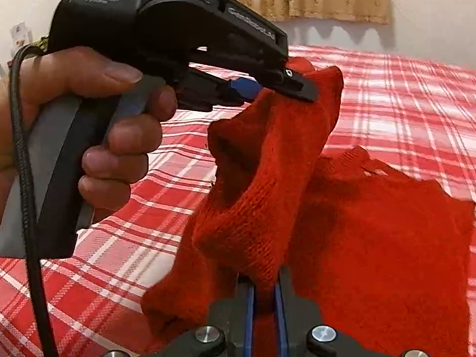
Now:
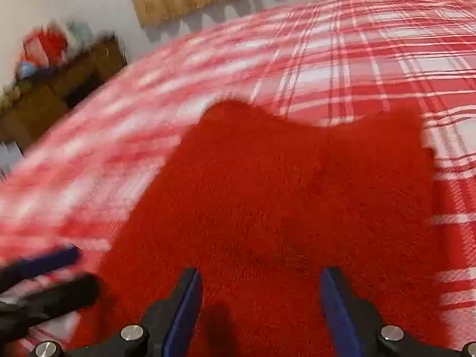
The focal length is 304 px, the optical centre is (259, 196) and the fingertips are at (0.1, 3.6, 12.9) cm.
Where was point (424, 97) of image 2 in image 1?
[466, 168]
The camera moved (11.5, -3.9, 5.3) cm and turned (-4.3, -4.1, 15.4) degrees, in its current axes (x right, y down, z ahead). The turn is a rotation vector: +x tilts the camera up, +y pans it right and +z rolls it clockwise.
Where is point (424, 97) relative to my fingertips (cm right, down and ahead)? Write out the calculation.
In image 1: (466, 168)
Lens distortion: too large to triangulate
Depth by eye ~ 26.3 cm
Right of the camera ~ 16.7 cm
Down from the camera ~ -10.0 cm
From the fingertips = (right, down, depth) - fingertips = (16.7, -10.0, 26.3) - (0.1, 3.6, 12.9) = (16.6, -13.6, 13.4) cm
Between the fingers? no
